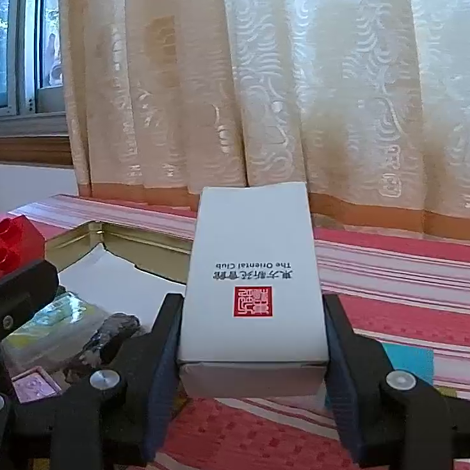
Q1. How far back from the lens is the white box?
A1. 104 millimetres

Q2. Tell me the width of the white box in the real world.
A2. 39 millimetres

